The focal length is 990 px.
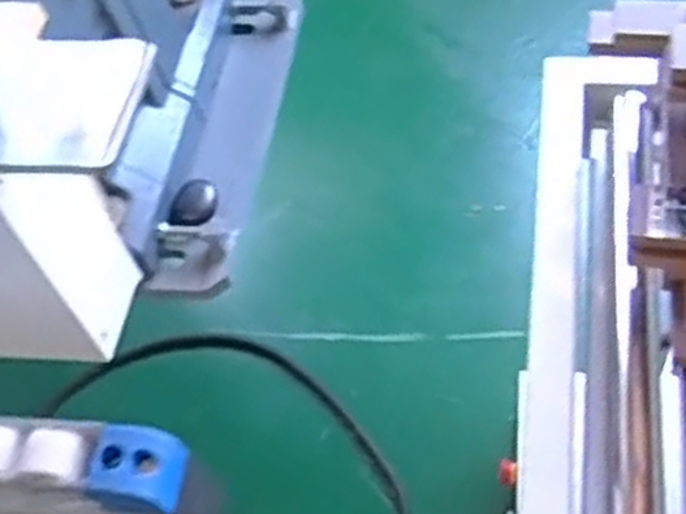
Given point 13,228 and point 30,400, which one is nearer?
point 13,228

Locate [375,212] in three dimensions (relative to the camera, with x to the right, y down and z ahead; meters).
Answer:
(0.063, -0.084, 1.867)

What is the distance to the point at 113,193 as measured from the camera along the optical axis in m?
1.107

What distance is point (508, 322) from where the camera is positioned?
1703mm

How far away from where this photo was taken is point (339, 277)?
1.743 m

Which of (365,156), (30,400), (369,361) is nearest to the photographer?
(30,400)

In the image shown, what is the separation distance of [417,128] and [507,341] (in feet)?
1.869

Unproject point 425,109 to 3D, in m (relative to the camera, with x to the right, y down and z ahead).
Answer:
(0.174, -0.312, 2.072)

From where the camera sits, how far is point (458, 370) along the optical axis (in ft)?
5.467

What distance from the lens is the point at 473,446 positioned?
5.259 ft

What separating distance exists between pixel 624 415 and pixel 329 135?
3.841 feet

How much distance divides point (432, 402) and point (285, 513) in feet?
0.949

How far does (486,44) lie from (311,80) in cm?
39.1

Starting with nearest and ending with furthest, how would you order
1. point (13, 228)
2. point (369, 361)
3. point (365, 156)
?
point (13, 228), point (369, 361), point (365, 156)

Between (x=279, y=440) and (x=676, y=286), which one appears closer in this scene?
(x=676, y=286)

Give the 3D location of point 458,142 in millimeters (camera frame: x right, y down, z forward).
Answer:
(242, -238, 2033)

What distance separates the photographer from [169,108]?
1.186m

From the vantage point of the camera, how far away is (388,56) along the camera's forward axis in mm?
2173

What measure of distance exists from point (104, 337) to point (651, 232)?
20.76 inches

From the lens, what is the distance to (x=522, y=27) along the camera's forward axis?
2100 mm

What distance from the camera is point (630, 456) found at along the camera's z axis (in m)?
0.907

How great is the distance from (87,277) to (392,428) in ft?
2.577
